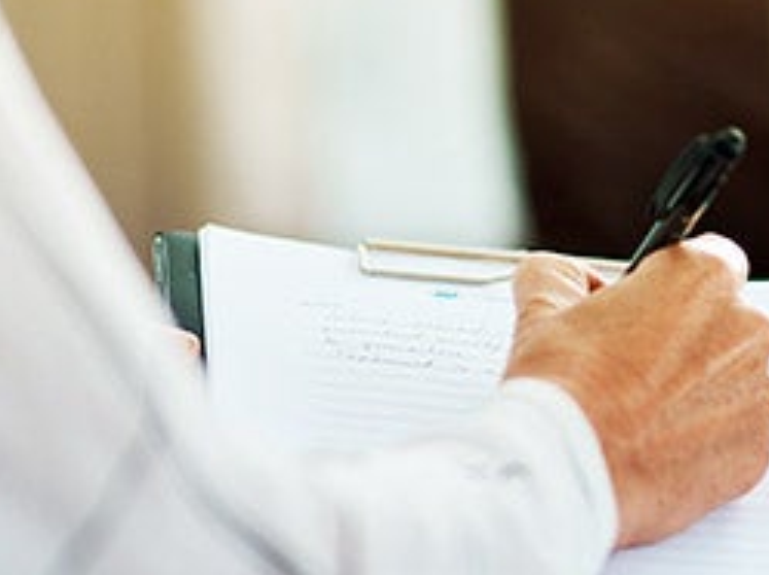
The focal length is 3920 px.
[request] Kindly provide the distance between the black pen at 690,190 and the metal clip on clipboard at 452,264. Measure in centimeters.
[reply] 11.3 centimeters
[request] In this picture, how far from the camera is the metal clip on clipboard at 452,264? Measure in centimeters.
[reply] 140.6 centimeters
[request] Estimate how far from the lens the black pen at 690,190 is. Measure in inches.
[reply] 52.5 inches
